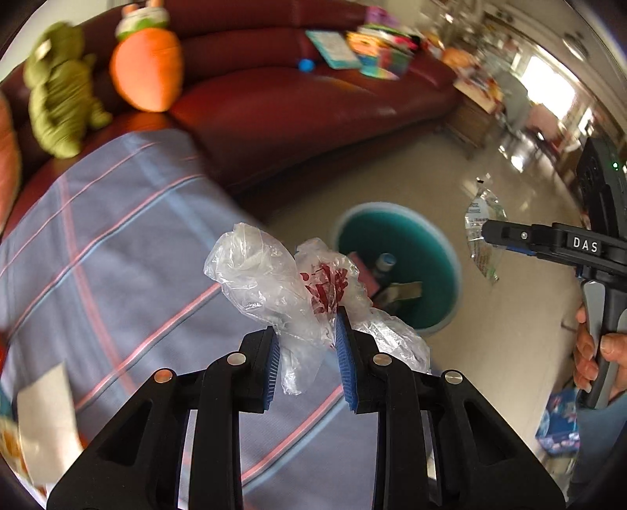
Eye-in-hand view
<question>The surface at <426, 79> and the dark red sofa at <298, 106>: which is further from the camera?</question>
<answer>the surface at <426, 79></answer>
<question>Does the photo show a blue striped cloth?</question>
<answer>yes</answer>
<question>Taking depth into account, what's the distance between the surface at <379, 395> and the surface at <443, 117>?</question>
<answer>approx. 1.698 m</answer>
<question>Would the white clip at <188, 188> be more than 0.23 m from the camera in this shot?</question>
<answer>I can't find the white clip in this picture.</answer>
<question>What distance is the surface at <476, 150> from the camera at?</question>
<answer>approx. 1.615 m</answer>
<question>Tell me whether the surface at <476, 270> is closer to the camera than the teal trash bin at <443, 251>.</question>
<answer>no</answer>
